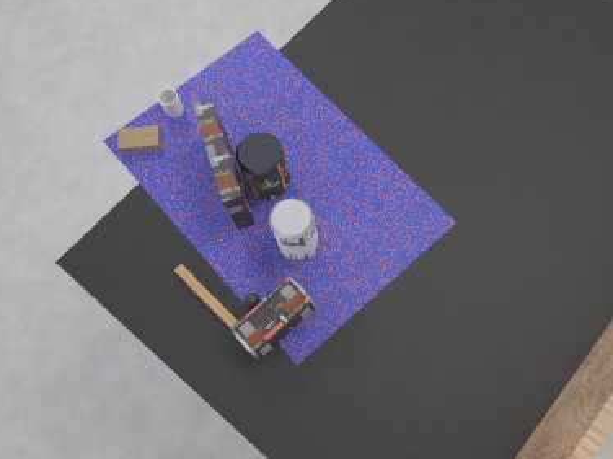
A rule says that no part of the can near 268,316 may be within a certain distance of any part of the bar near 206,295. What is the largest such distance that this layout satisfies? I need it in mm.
10 millimetres
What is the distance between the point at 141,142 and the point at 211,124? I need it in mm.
184 millimetres
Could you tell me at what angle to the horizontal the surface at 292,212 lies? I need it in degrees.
0 deg
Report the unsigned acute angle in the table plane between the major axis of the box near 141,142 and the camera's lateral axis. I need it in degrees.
4 deg
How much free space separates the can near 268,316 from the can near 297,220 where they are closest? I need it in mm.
37 millimetres
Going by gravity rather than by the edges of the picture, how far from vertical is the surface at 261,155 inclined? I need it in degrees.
90 deg
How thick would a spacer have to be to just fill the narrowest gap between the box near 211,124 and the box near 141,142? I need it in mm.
88 millimetres
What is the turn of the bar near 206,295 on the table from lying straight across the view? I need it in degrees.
46 deg
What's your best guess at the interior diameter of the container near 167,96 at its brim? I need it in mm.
31 millimetres
